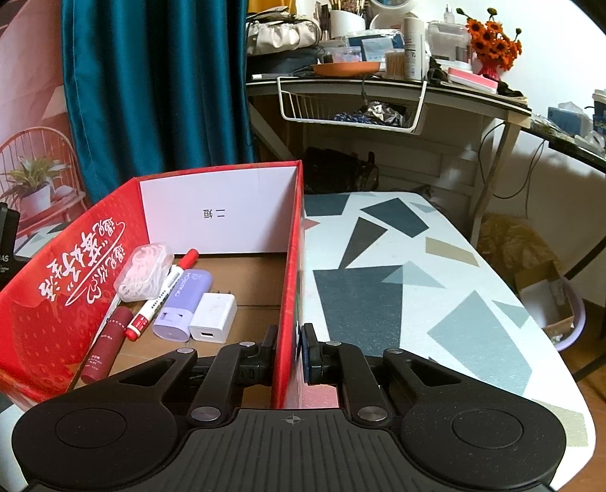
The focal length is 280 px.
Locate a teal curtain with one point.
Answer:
(152, 87)

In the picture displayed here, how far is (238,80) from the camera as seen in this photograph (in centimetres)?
57.7

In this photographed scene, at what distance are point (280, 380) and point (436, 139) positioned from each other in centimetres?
110.1

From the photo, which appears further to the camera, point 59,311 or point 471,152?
point 471,152

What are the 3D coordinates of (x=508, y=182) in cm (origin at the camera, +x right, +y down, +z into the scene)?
(80.9, -30.8, 79.2)

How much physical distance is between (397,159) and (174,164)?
84.1 centimetres

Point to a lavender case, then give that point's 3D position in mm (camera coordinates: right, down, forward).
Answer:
[184, 304], at (-104, 38, 265)

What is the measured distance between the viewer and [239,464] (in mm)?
42

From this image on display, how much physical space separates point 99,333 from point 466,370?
0.36 meters

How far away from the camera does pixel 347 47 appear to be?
603 millimetres

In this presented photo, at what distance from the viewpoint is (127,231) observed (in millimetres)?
306

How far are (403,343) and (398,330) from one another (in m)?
0.02

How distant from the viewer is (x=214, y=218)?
0.34 meters

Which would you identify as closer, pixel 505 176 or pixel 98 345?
pixel 98 345

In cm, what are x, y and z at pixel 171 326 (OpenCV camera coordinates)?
(-11.0, 5.6, 24.3)

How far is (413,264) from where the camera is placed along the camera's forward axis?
1.155 feet

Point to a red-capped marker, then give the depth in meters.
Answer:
(163, 295), 0.289 meters

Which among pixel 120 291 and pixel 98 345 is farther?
pixel 120 291

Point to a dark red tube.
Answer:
(106, 346)

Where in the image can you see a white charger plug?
(214,318)

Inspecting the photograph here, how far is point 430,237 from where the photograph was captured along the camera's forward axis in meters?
0.41

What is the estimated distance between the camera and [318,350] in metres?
0.10
